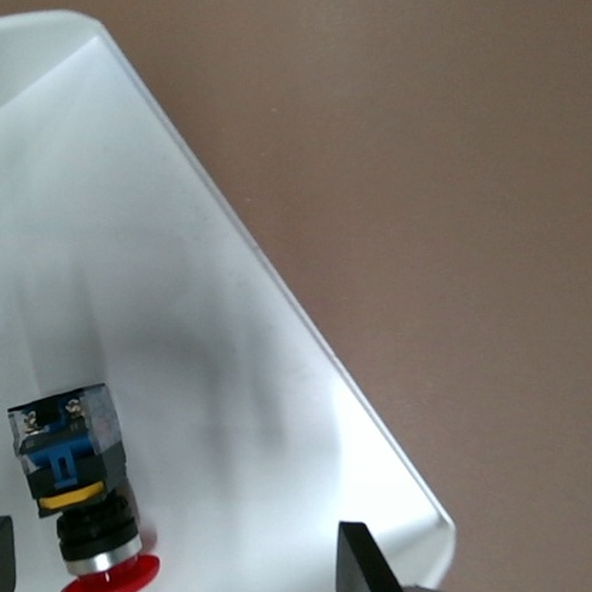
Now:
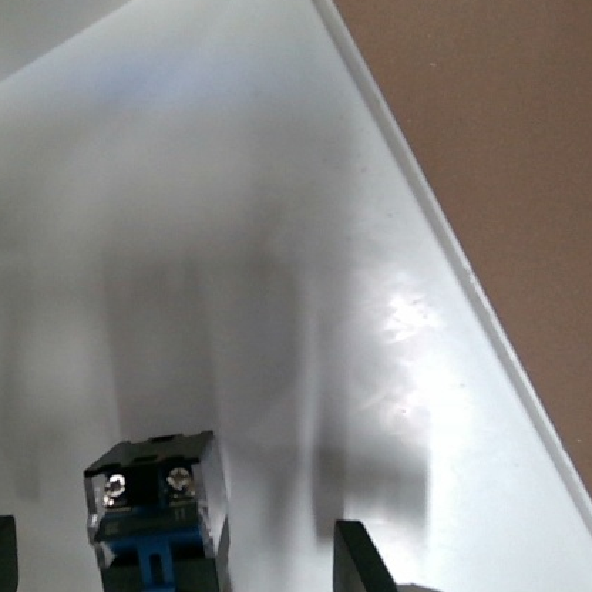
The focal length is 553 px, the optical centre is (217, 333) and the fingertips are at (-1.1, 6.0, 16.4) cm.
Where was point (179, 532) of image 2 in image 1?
[75, 440]
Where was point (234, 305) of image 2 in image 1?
[110, 295]
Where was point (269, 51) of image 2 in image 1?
[111, 125]
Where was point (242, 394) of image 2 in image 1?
[122, 357]
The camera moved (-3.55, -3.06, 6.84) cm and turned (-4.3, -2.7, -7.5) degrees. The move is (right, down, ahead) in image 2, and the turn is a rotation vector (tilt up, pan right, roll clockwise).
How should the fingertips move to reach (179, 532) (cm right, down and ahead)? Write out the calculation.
In image 1: (75, 440)
Lens distortion: small
With the camera's turn undone = (75, 440) rotated by (4.3, 2.7, 7.5) degrees = (94, 379)
Shift in y = 379 - 532 = -153 px
Pixels from centre = 379 - 333 = 46 px
Depth = (focal length * move down - pixels from centre * move ahead) / shift = (553 * (-3.06) - 46 * 6.84) / (-153) = (-1692.18 - 314.64) / (-153) = -2006.82 / (-153) = 13.1 cm
Right of the camera = (x - centre x) * depth / focal length = (179 - 217) * 13.1 / 553 = -0.9 cm
Down from the camera = (y - centre y) * depth / focal length = (532 - 333) * 13.1 / 553 = 4.7 cm
Offset = (right, down, depth) - fingertips = (-0.9, 4.7, 13.1) - (-1.1, 6.0, 16.4) = (0.2, -1.3, -3.3) cm
If I closed now, would that point be between the fingertips? maybe
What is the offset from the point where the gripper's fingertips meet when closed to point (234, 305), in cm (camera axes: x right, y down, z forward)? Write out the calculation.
In image 1: (110, 295)
Lens distortion: small
With the camera's turn undone = (110, 295) rotated by (4.3, 2.7, 7.5) degrees = (144, 242)
Shift in x = 144 - 234 = -90 px
Pixels from centre = 144 - 217 = -73 px
Depth = (focal length * move right - pixels from centre * move ahead) / shift = (553 * (-3.55) - (-73) * 6.84) / (-90) = (-1963.15 - (-499.32)) / (-90) = -1463.83 / (-90) = 16.3 cm
Right of the camera = (x - centre x) * depth / focal length = (234 - 217) * 16.3 / 553 = 0.5 cm
Down from the camera = (y - centre y) * depth / focal length = (305 - 333) * 16.3 / 553 = -0.8 cm
Offset = (right, down, depth) - fingertips = (0.5, -0.8, 16.3) - (-1.1, 6.0, 16.4) = (1.6, -6.8, -0.1) cm
If I closed now, would that point be between the fingertips? no
